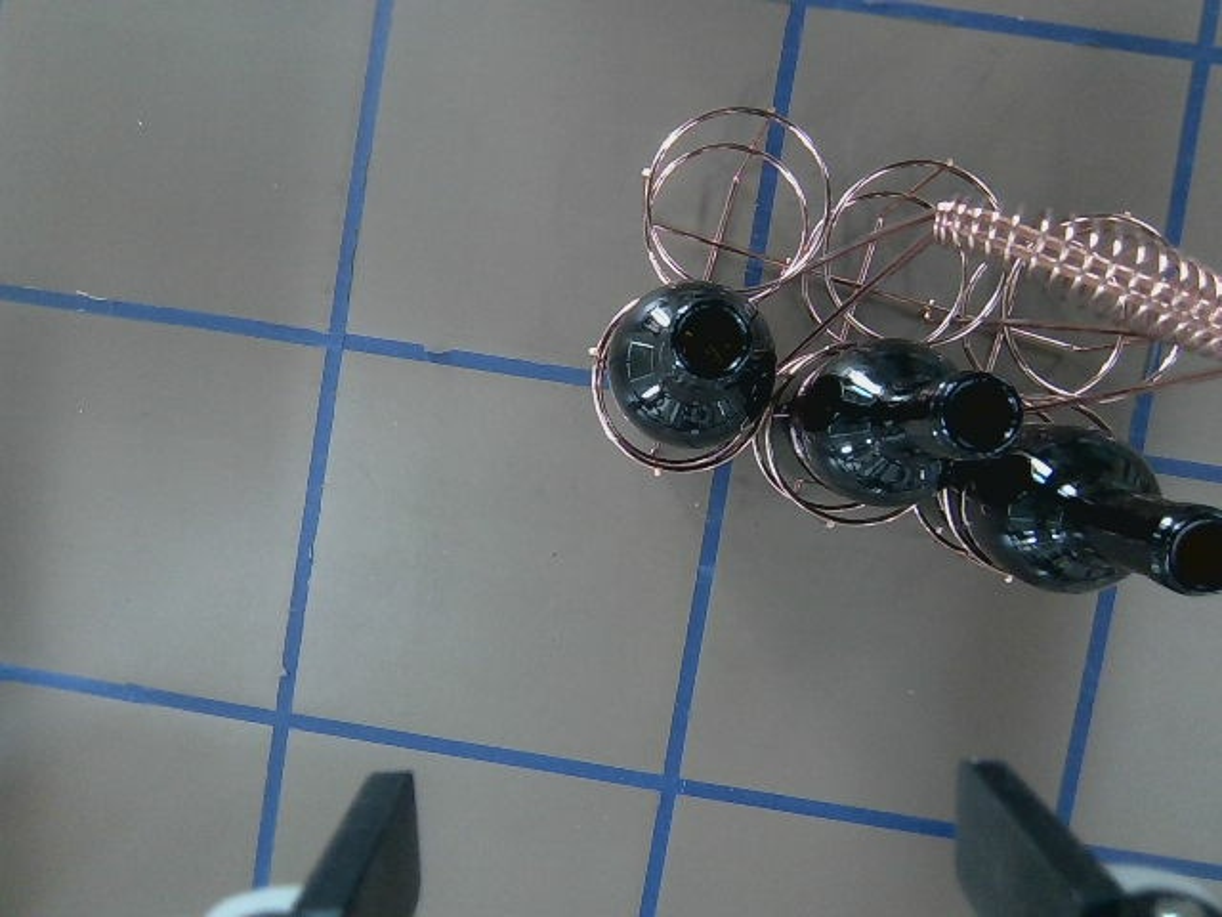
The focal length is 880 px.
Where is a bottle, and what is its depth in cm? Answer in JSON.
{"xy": [690, 352], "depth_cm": 27.7}
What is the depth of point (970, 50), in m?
0.51
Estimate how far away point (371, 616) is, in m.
0.55
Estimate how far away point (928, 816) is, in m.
0.54
